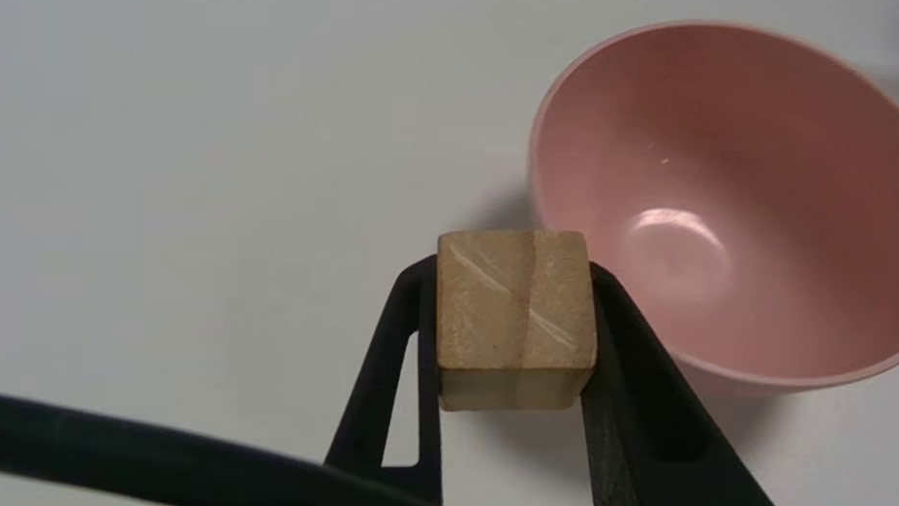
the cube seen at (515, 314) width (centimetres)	3.2
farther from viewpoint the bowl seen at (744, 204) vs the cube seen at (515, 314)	bowl
